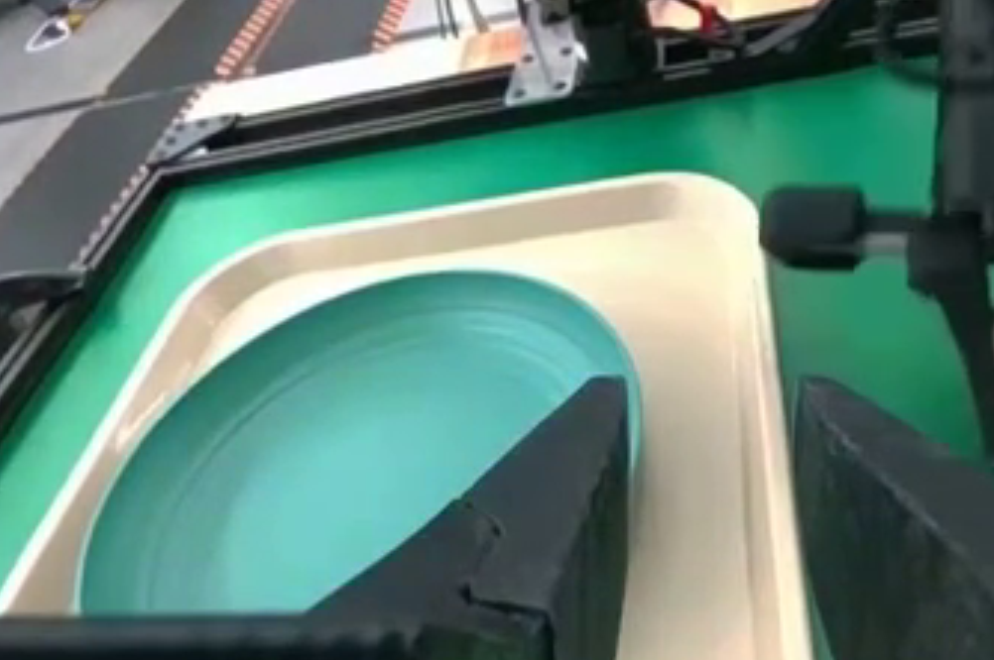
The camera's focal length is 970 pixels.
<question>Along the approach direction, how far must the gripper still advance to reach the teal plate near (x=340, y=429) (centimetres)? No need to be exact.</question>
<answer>34cm.</answer>
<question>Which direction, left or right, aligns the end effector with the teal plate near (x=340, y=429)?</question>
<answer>Left.</answer>
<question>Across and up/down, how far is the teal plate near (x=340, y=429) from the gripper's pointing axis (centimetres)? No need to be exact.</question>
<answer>Left 16cm, down 20cm.</answer>
